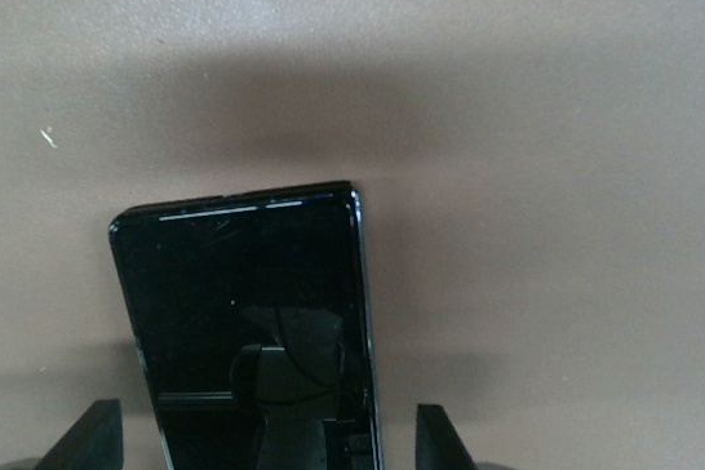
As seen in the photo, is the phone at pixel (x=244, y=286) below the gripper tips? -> no
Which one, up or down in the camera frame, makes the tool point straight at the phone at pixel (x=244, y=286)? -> up
